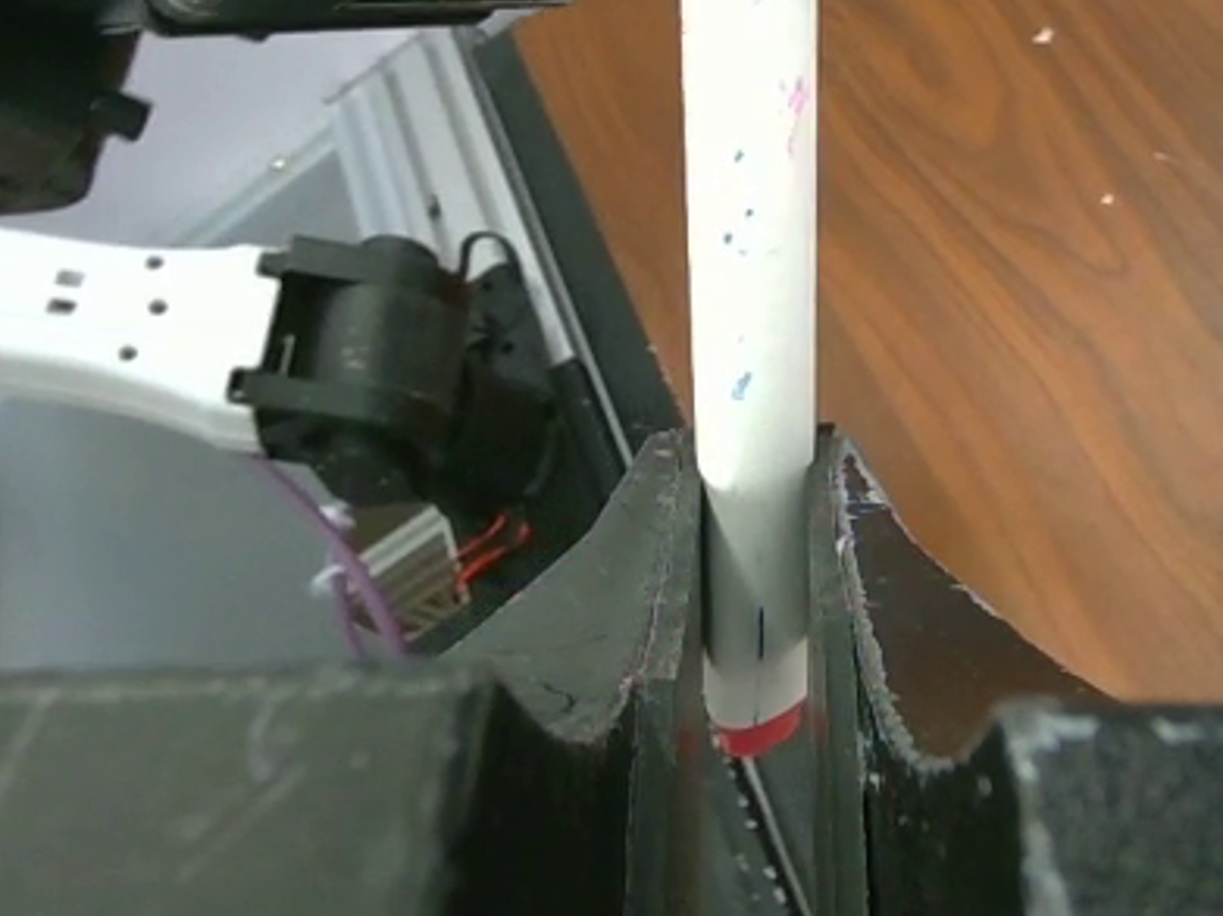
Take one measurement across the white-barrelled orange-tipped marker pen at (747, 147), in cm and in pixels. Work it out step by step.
Actual span ≈ 1.2 cm
Endpoints: (686, 147), (814, 149)
Apparent span = √((814 - 686)² + (149 - 147)²) = 128 px
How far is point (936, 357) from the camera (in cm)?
48.5
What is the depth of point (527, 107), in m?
0.660
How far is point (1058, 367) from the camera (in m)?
0.460
